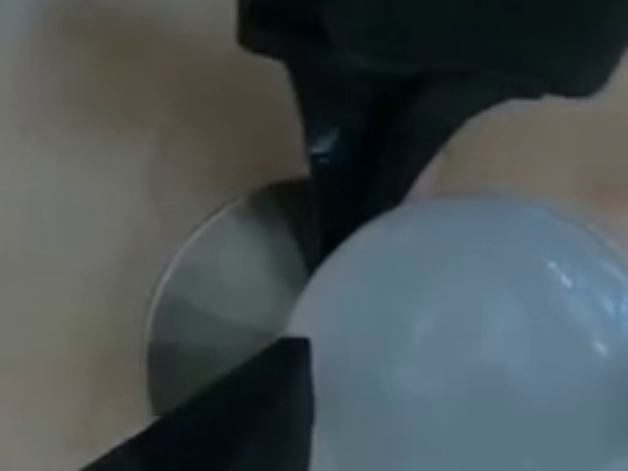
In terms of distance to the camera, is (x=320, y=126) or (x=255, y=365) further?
(x=320, y=126)

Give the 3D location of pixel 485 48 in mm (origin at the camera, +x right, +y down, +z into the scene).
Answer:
(26, -28, 125)

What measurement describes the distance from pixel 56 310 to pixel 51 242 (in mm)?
19

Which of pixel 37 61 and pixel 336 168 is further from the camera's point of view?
pixel 37 61

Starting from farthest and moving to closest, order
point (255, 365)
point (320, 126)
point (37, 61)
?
point (37, 61), point (320, 126), point (255, 365)

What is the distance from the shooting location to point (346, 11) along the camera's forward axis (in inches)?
4.90

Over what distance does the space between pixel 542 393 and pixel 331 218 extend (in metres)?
0.102

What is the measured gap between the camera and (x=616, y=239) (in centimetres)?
27.0

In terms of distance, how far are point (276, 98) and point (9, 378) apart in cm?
10.7

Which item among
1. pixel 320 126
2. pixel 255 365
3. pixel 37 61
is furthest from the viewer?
pixel 37 61

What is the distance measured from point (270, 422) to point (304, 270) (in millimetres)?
166

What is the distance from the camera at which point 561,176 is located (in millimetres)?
268

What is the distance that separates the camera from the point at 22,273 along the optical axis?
0.241m

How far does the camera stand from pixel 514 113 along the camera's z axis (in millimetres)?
268

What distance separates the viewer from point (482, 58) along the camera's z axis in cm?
12.7

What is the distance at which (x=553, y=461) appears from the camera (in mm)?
115

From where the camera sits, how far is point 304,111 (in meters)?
0.192

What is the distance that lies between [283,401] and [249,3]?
107 mm

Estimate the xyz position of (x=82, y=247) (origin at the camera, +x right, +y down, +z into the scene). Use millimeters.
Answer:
(-63, 3, 244)

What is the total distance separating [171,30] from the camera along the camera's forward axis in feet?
0.831

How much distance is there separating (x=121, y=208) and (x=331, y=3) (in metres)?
0.136

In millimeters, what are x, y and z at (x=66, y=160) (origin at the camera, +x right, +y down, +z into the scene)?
(-68, -21, 245)
